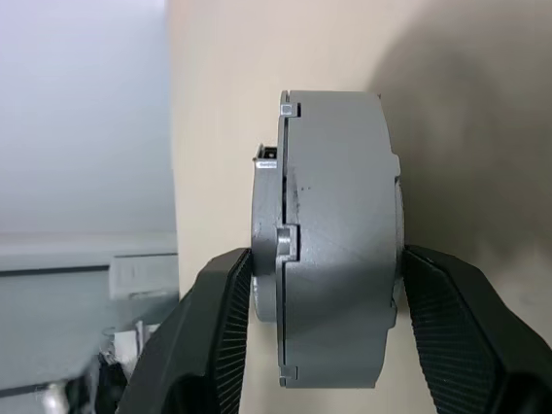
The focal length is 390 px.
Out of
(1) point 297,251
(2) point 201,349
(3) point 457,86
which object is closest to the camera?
(2) point 201,349

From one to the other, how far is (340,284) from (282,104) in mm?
49

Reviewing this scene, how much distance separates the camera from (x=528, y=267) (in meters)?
0.098

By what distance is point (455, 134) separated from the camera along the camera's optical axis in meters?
0.119

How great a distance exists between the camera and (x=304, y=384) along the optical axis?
10.2 centimetres

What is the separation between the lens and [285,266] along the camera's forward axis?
86 millimetres

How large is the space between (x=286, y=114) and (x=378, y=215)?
0.117ft

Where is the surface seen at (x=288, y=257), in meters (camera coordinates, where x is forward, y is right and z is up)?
(0.086, 0.003, -0.011)

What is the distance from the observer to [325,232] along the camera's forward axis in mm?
86

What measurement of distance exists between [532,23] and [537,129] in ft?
0.089

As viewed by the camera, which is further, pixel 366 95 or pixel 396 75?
pixel 396 75

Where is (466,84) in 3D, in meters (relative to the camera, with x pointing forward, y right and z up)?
(0.115, 0.057, 0.037)

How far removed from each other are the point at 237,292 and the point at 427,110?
3.63 inches

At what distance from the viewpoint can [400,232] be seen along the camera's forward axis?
87 millimetres

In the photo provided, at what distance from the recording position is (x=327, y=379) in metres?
0.100

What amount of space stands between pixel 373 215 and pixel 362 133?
22 mm

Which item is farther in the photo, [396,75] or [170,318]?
[396,75]

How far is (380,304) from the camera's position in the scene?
0.287ft

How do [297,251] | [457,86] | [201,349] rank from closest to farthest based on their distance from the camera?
1. [201,349]
2. [297,251]
3. [457,86]

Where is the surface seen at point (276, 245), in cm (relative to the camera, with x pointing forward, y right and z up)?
(9.5, 0.0, -1.0)

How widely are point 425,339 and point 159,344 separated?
57 millimetres

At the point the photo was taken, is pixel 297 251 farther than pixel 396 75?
No

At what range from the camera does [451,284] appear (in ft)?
0.239
